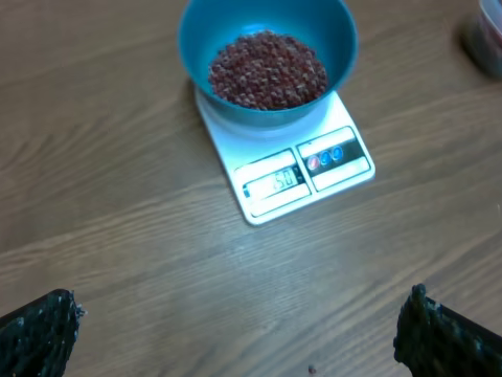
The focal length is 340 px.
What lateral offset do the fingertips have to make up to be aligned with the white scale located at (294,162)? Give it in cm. I'd say 5.6 centimeters right.
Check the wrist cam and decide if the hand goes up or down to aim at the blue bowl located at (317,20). Should be up.
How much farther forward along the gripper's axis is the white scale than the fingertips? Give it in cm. Estimated 27.2 centimeters.
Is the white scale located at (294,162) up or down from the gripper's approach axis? Go down.
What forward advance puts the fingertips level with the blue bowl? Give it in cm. Estimated 33.4 centimeters.
